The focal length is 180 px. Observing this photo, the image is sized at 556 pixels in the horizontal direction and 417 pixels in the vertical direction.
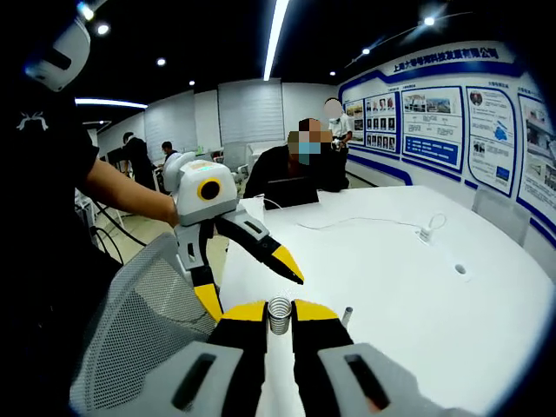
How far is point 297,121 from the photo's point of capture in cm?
433.9

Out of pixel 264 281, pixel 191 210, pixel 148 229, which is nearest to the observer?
pixel 191 210

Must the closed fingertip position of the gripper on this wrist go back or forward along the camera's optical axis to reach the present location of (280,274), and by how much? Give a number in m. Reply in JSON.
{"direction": "forward", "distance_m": 0.073}

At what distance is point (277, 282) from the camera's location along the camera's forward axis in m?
0.367

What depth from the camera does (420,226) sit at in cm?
51.3

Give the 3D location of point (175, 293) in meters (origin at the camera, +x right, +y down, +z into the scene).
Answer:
(-0.190, 0.141, 0.270)

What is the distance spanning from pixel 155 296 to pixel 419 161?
2974mm

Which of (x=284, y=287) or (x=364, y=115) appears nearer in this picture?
(x=284, y=287)

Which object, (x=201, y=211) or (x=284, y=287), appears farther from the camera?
(x=284, y=287)

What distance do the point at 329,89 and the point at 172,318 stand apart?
547.3cm

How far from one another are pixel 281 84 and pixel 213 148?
2.477 m

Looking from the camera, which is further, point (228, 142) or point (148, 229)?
point (228, 142)

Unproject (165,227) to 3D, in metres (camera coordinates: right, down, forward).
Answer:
(-1.731, 0.176, 2.351)

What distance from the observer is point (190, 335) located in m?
0.252

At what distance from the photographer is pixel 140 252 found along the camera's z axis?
231 millimetres

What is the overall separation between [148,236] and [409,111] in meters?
4.212

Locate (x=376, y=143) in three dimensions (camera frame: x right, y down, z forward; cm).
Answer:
(183.3, -137.8, 299.0)

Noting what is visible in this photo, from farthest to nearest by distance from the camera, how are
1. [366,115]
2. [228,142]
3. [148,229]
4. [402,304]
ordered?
[228,142] → [366,115] → [148,229] → [402,304]

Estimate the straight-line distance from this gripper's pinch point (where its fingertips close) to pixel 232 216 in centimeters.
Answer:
13.2

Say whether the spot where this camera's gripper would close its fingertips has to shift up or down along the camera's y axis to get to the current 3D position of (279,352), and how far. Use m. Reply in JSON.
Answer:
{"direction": "down", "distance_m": 0.146}

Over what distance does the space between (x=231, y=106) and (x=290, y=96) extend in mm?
1553

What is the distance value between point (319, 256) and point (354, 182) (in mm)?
3798

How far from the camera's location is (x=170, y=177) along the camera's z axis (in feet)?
0.570

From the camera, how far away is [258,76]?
12.152ft

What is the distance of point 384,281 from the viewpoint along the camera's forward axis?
0.330 metres

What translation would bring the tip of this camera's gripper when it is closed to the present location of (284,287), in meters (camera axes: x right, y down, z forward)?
(0.003, 0.086, 0.227)

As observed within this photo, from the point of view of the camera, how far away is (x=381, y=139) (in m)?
2.797
